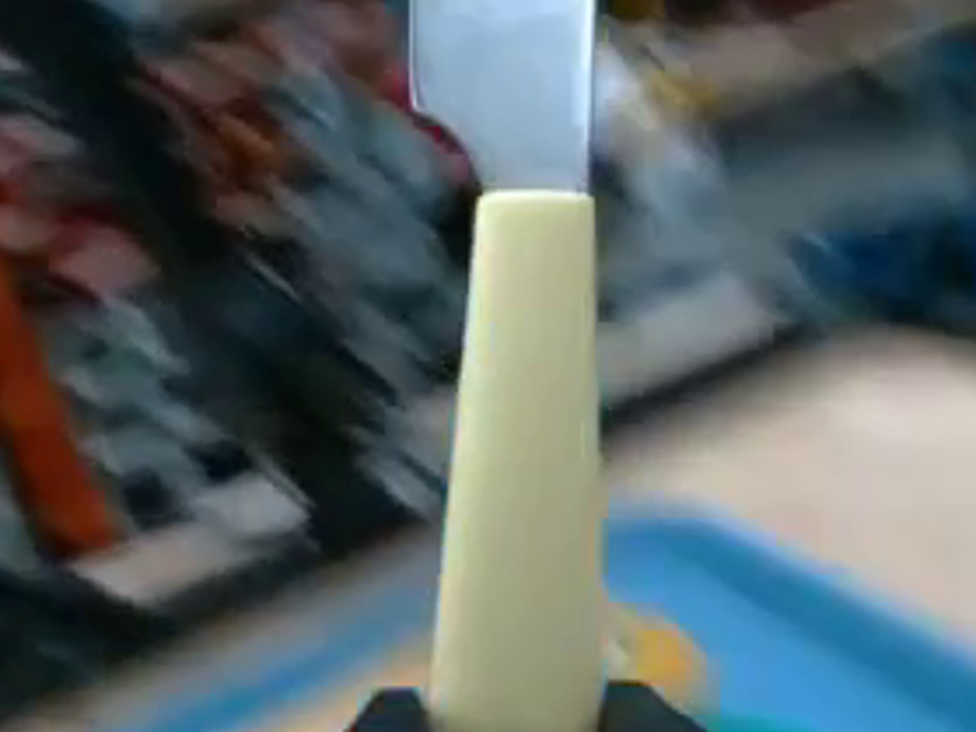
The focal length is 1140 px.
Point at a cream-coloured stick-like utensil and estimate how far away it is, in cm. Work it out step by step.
Position in the image: (529, 509)
Edges: (447, 532), (601, 531)
Size in the image = sqrt((601 - 447)^2 + (532 - 531)^2) = 154 px
Real size: about 1.4 cm
Depth = focal length * real size / size in the image = 1140 * 1.4 / 154 = 10.4 cm
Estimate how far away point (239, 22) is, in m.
2.01
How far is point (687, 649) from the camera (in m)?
0.51
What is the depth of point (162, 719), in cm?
58.2
